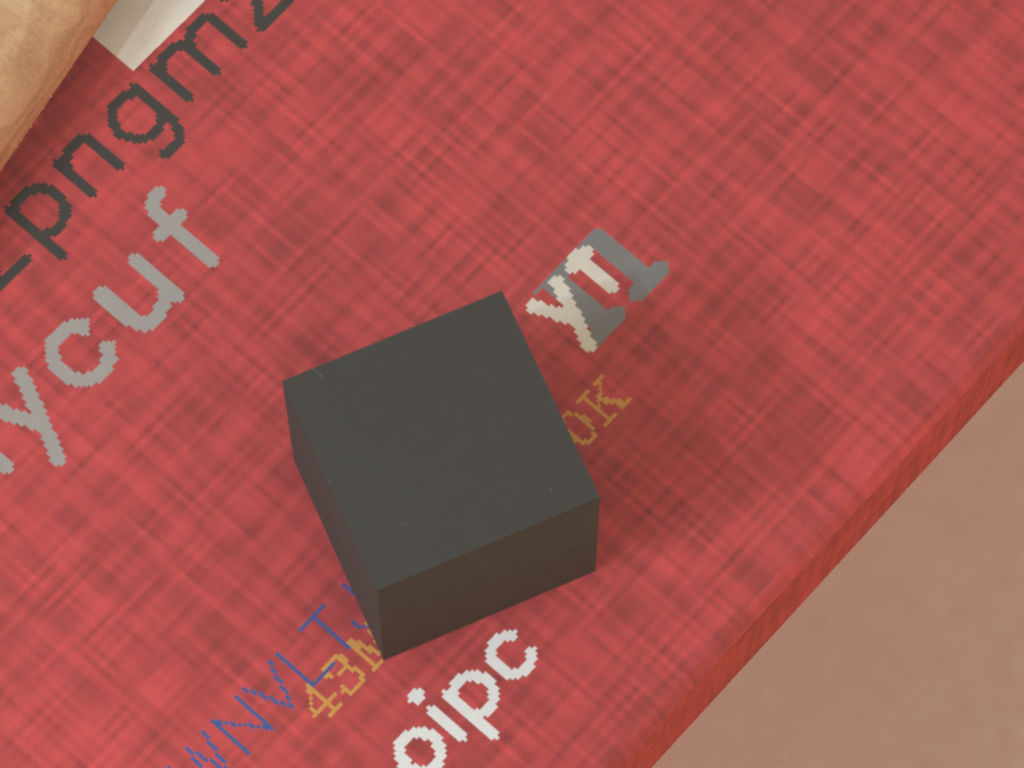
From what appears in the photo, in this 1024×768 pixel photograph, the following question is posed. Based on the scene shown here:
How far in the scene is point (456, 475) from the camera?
706mm

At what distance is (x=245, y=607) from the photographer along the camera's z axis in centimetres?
74.0

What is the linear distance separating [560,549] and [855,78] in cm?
11.5

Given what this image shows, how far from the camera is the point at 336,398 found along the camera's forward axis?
71.0 cm

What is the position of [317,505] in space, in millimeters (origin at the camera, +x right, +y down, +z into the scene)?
(-34, 21, 740)

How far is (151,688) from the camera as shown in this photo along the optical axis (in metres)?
0.735

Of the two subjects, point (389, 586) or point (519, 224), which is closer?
point (389, 586)

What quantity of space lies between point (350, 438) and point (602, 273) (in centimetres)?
7.6

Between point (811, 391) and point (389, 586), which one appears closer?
point (389, 586)

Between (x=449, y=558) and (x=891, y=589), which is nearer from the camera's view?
(x=449, y=558)

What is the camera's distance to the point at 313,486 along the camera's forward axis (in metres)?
0.733

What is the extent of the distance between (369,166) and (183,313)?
44 mm

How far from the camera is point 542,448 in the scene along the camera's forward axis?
707 millimetres

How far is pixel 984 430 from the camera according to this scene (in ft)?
4.668

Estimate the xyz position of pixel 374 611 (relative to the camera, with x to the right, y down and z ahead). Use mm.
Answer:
(-23, 39, 717)

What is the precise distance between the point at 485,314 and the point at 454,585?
1.83 inches

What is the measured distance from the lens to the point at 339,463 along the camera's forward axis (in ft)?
2.318

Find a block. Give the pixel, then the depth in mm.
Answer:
(443, 474), 706 mm
